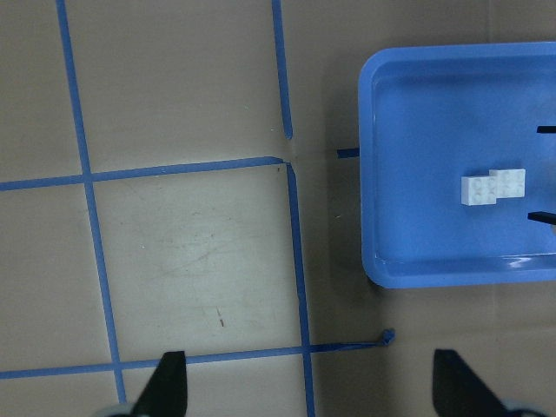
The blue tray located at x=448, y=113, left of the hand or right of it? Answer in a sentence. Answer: From the hand's current position, the blue tray located at x=448, y=113 is to the right.
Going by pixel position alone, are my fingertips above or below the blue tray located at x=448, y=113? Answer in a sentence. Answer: In the photo, the fingertips are below the blue tray located at x=448, y=113.
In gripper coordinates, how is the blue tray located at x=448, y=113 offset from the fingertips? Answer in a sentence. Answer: It's 7.2 inches to the right, 5.4 inches up and 12.7 inches forward.
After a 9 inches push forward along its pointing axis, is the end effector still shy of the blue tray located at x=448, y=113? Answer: Yes.
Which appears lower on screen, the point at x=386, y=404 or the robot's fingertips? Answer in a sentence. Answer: The point at x=386, y=404 is lower in the image.
